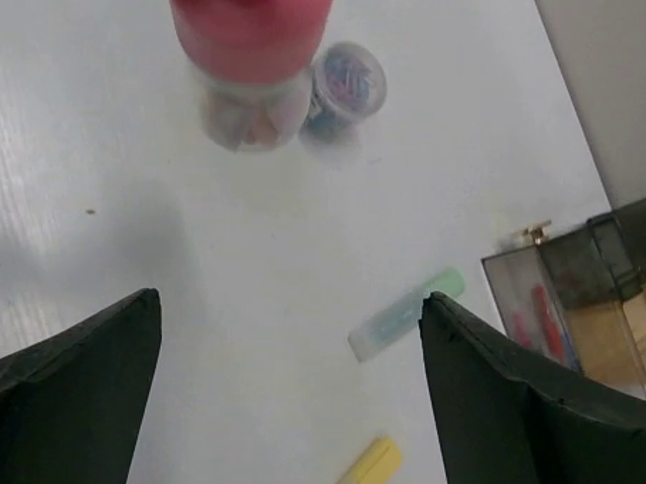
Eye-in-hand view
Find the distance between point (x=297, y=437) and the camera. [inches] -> 15.1 in.
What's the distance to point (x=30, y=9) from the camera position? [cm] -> It's roughly 35.2 cm from the lens.
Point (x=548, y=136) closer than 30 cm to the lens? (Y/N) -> N
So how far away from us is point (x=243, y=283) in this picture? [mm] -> Looks like 387 mm.
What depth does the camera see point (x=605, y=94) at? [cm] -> Roughly 62.2 cm.
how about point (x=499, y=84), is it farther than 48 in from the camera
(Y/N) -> N
